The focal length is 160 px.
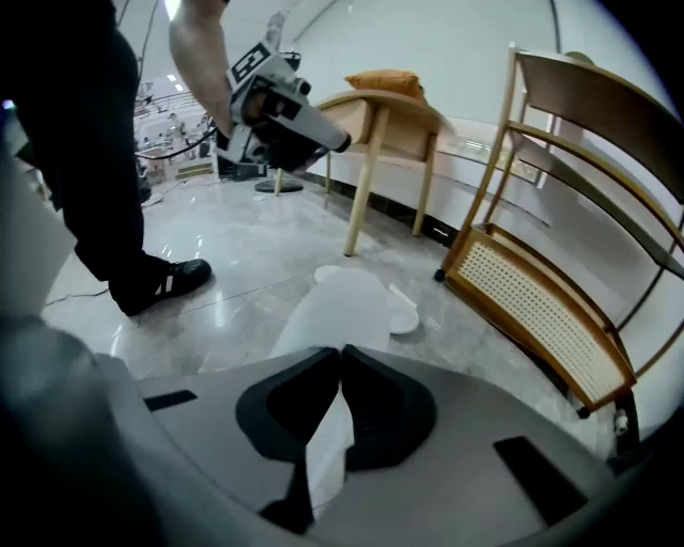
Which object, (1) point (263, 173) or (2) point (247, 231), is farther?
(1) point (263, 173)

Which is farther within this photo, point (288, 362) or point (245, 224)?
point (245, 224)

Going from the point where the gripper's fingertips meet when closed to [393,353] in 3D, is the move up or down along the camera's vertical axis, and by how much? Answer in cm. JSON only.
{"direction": "down", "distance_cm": 10.8}

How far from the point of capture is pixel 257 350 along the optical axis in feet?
0.82

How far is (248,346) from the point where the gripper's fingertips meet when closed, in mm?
238

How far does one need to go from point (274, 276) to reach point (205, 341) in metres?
0.22

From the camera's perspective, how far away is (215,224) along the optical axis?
610mm

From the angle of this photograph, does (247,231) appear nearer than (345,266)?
No

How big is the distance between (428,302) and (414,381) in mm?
386

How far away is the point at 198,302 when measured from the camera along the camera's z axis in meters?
0.30

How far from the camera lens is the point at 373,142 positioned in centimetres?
35.7

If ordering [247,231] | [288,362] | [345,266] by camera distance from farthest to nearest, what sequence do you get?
[247,231] > [345,266] > [288,362]

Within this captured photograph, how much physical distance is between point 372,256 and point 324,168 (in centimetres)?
117.3

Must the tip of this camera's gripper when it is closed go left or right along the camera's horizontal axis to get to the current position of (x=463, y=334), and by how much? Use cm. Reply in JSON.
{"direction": "right", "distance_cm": 29.2}

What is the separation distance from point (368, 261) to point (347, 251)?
0.07 m

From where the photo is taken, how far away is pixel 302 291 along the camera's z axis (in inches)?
14.99

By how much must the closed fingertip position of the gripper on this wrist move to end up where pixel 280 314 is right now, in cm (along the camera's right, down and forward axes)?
(-12.6, 4.2, 21.3)

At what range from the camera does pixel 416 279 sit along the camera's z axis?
471 mm

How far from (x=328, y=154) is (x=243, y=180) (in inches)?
43.99

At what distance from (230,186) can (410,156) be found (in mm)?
1564

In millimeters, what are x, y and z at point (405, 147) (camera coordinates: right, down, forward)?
(203, -400, 444)

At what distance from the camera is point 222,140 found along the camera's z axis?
15.5 centimetres

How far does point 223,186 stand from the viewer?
1.26m

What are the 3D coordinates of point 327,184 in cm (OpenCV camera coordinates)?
(-13.4, -68.7, 122.2)

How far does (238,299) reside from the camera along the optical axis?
12.95 inches

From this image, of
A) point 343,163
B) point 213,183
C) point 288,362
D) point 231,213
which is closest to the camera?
point 288,362

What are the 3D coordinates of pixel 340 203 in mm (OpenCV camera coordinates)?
(-24, -428, 1014)
